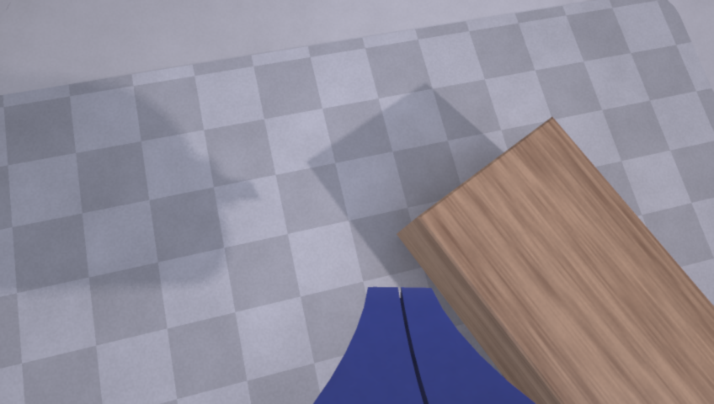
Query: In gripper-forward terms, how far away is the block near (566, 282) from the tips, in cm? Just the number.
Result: 1.5
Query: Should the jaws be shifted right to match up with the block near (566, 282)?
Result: yes
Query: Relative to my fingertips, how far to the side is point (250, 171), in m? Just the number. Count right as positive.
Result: -0.046
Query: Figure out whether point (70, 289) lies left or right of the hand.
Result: left
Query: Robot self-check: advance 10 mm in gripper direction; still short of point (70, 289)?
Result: yes
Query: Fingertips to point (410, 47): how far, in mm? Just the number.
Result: 104
